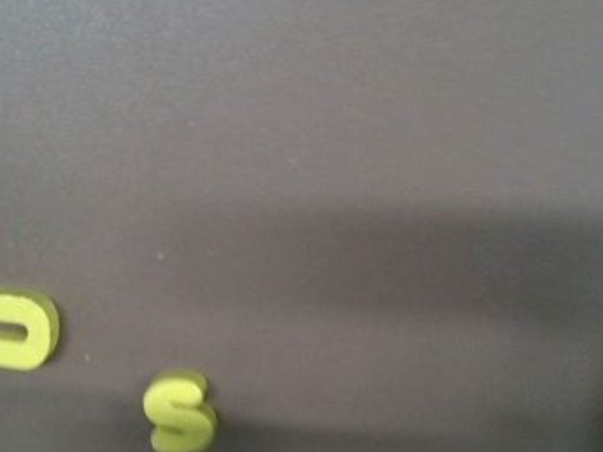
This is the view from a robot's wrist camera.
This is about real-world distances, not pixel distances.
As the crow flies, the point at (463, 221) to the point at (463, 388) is 52 mm.
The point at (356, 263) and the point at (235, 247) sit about 36 mm from each other.
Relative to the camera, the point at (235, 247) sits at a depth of 203 mm.
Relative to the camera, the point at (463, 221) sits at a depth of 202 mm.
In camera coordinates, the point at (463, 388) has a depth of 210 mm.
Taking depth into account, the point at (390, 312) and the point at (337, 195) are 39 mm apart.
